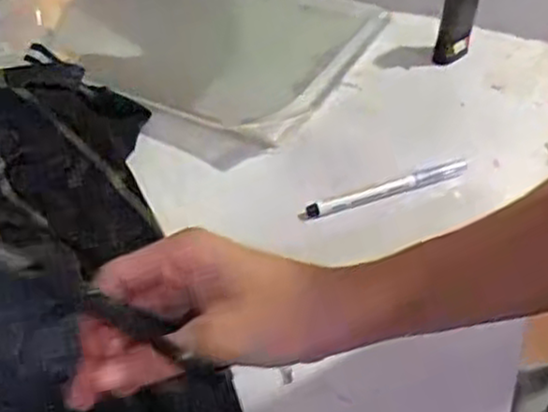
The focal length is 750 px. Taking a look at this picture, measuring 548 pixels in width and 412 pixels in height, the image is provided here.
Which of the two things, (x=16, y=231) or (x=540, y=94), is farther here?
(x=540, y=94)

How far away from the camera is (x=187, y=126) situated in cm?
63.8

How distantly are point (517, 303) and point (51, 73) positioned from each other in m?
0.436

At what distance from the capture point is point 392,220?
597mm

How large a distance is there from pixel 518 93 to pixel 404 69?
0.109 meters

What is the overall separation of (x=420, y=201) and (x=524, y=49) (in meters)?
0.260

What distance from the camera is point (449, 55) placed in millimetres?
744

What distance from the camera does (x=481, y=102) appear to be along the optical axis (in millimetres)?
716

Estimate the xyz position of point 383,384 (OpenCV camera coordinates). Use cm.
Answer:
(6.9, 11.2, 46.6)

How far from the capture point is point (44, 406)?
1.337ft

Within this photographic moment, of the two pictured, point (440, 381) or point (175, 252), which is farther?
point (440, 381)

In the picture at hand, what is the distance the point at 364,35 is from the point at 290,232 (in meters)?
0.264

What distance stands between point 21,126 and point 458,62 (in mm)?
416

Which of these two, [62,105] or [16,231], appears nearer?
[16,231]

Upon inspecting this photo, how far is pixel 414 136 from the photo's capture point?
0.683 meters

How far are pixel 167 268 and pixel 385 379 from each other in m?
0.186

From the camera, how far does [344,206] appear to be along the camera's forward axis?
58.7 centimetres

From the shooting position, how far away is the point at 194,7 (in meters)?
0.862

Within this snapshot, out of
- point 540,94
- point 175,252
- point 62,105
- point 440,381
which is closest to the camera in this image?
point 175,252

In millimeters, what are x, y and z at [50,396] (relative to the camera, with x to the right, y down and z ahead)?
(-126, 107, 409)

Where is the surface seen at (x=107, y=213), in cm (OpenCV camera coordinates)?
(-12.9, 0.6, 57.1)

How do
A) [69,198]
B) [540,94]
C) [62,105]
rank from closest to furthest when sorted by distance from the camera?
[69,198], [62,105], [540,94]

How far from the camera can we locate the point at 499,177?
0.626 metres
